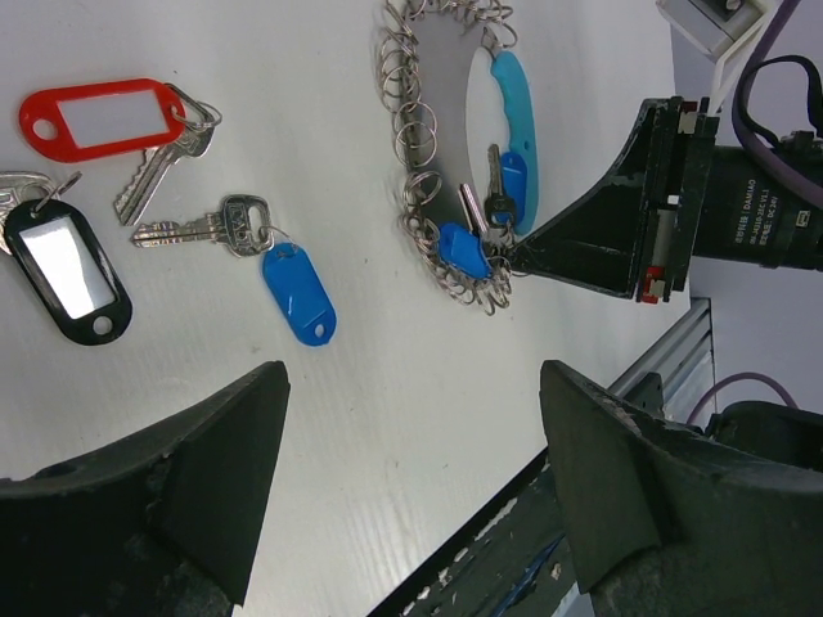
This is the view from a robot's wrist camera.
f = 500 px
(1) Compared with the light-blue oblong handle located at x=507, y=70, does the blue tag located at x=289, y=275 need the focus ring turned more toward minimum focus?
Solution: yes
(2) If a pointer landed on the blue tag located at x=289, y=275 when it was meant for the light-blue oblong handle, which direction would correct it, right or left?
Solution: right
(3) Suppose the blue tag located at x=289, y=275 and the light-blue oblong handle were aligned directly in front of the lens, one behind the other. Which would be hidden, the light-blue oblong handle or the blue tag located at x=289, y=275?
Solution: the light-blue oblong handle
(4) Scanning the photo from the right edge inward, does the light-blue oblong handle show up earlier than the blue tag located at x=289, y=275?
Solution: yes
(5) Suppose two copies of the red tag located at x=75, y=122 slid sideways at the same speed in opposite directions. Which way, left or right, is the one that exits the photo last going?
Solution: right
